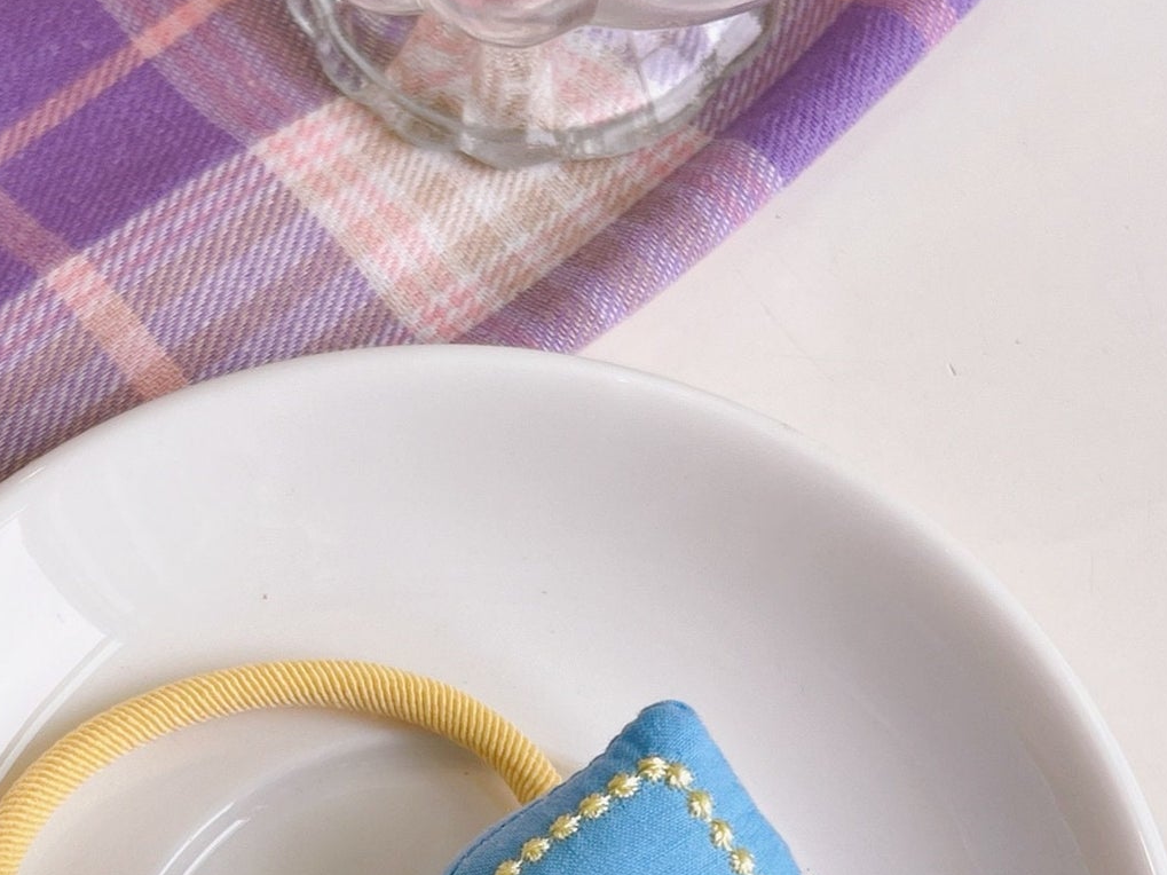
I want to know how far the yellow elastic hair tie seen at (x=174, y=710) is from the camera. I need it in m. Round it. 0.28 m.
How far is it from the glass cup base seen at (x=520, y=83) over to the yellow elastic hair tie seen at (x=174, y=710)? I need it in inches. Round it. 4 in.
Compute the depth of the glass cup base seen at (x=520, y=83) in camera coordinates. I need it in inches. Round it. 12 in.
